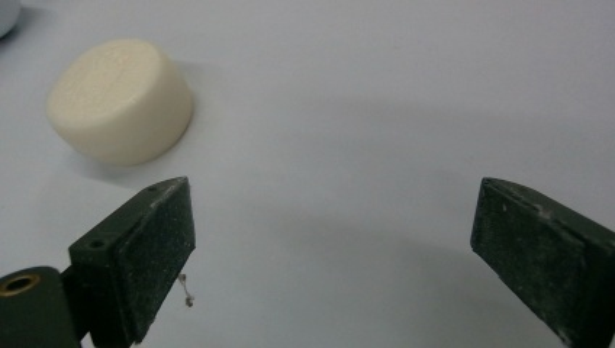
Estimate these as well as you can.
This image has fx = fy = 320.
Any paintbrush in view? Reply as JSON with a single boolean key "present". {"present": false}
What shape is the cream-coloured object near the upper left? It's a short, round disc with rounded edges.
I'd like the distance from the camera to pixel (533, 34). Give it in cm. 16.4 centimeters
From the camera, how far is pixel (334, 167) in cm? 14.6 centimeters
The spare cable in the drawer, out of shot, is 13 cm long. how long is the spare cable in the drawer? 13 cm
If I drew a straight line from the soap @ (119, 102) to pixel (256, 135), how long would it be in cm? 6.4 centimeters
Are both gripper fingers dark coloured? Yes, both fingers are black or very dark.
